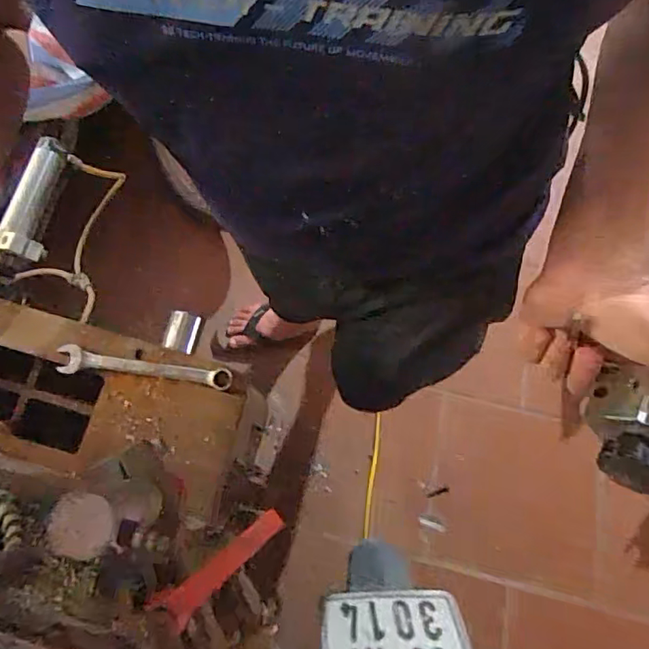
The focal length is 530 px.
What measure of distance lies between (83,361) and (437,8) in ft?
1.77

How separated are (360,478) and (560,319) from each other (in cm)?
106.2

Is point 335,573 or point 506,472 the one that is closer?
point 335,573

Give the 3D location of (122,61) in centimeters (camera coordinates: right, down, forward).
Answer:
(-10.5, -13.6, 25.3)

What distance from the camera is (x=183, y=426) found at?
0.59 metres

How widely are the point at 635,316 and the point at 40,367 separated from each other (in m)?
0.62

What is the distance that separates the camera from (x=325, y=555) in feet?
4.37

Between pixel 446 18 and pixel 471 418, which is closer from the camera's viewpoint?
pixel 446 18

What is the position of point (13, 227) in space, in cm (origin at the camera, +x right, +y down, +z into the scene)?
(-34.7, -10.7, 55.1)

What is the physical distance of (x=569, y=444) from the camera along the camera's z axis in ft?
4.83

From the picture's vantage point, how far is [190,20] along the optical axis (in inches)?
8.91

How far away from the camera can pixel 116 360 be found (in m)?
0.60

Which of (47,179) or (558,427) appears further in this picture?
(558,427)

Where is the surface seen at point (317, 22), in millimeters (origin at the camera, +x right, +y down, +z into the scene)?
(-4, -130, 216)

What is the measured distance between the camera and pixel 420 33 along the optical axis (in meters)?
0.21

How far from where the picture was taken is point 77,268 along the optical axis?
0.79 metres

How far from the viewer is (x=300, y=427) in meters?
1.39

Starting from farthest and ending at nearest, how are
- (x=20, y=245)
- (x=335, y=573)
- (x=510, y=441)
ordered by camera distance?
1. (x=510, y=441)
2. (x=335, y=573)
3. (x=20, y=245)

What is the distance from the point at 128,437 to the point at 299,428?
0.82 metres

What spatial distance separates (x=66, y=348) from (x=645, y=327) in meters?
0.56

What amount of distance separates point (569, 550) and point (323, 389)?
70.0 cm

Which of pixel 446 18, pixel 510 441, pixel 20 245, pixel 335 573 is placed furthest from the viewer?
pixel 510 441

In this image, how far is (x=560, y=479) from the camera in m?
1.47
